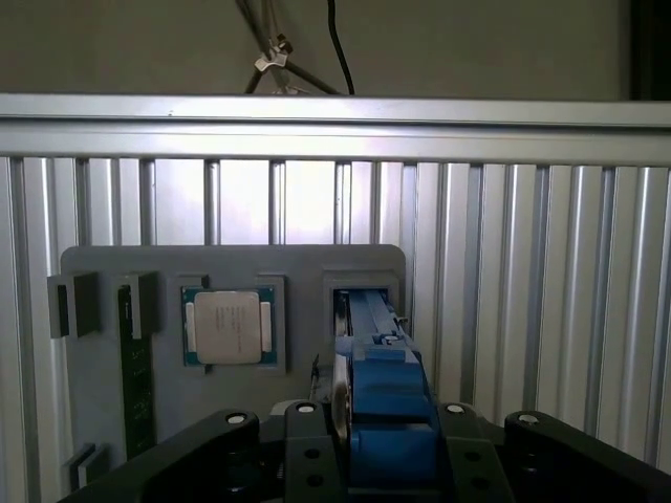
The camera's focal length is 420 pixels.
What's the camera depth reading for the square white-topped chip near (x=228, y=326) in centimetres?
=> It's roughly 23.0 centimetres from the lens.
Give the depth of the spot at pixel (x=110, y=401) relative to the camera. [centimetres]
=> Its depth is about 24.8 centimetres.
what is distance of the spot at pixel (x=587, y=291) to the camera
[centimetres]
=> I'd estimate 25.4 centimetres.
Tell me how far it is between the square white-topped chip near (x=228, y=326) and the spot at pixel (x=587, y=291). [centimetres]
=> It's about 21.7 centimetres.
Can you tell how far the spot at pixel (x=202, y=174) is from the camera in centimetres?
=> It's about 24.6 centimetres away.
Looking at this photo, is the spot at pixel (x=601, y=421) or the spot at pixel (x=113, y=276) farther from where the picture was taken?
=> The spot at pixel (x=601, y=421) is further away.
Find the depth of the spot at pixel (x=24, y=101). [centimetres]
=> I'd say 24.2 centimetres.
